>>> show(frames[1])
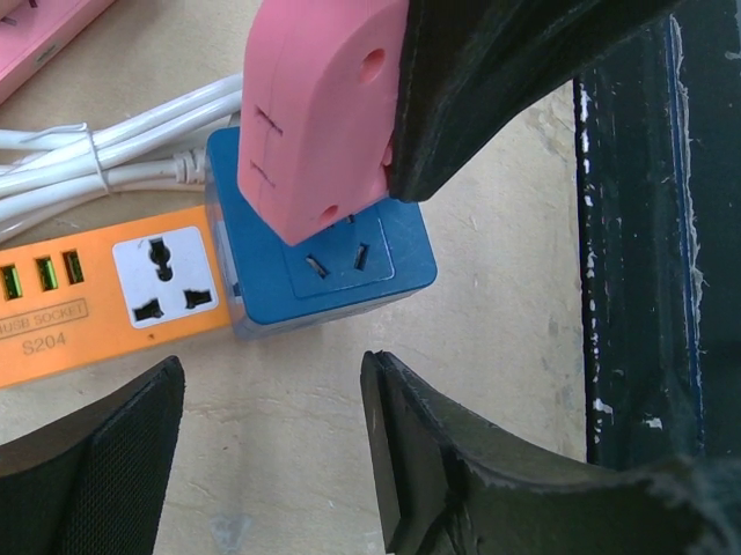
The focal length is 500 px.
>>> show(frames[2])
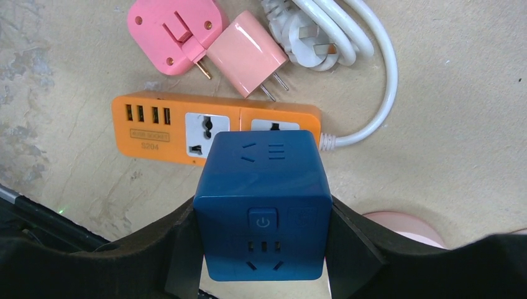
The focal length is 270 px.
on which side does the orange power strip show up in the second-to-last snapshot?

Left.

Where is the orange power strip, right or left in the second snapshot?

Left.

